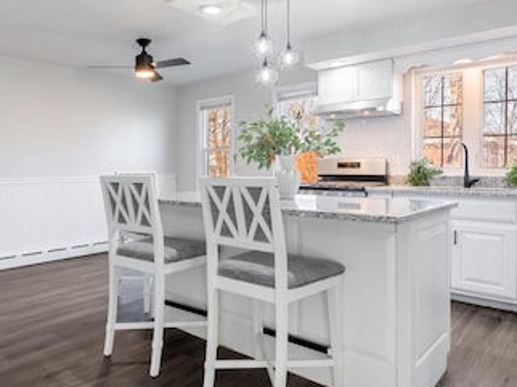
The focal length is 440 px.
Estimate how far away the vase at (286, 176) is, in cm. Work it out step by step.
Edge pixels: (282, 154), (291, 199)
Real size ≈ 28.3 cm
Size in pixels = √((291 − 282)² + (199 − 154)²) = 46 px
Depth = focal length × real size ÷ size in pixels = 440 × 28.3 ÷ 46 = 270.7 cm
